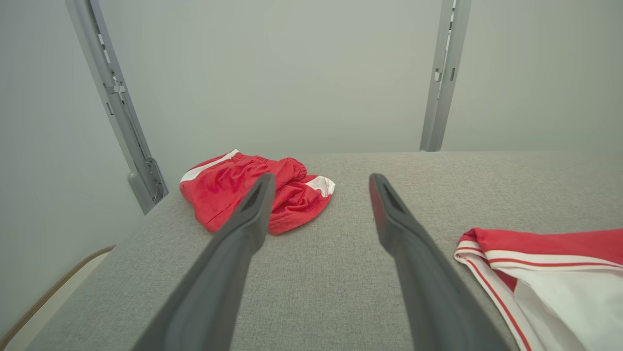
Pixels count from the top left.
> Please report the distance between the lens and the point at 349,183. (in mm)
387 mm.
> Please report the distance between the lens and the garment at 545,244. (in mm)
245 mm.
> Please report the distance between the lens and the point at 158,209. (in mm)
393 mm.
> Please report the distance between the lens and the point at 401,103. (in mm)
743 mm.
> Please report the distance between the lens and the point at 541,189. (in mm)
346 mm.
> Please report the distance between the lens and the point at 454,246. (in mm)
263 mm.
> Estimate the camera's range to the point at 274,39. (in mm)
677 mm.
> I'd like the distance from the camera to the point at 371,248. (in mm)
268 mm.
